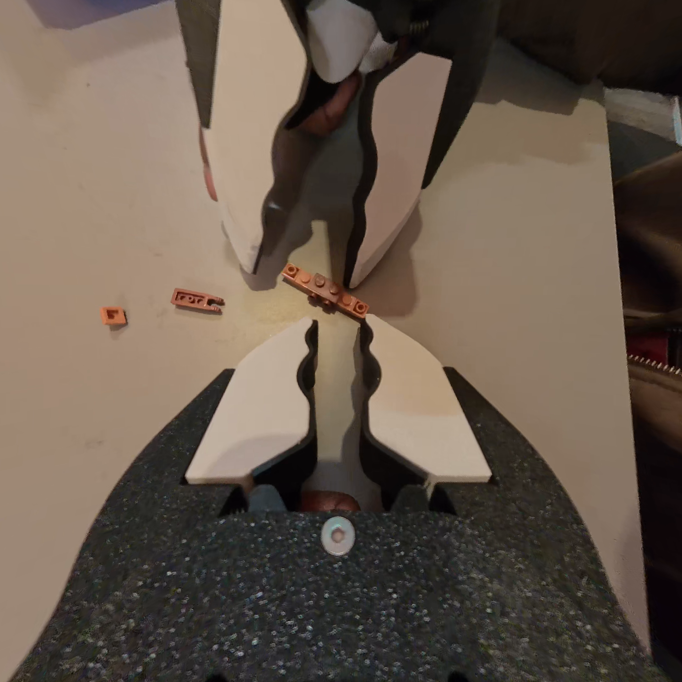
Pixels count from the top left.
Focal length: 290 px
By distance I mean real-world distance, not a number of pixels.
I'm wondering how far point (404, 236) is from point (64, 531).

211mm

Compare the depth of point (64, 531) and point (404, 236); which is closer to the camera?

point (64, 531)

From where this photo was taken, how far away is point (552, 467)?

153mm

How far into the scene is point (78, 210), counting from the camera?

143mm

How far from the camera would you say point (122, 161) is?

152mm

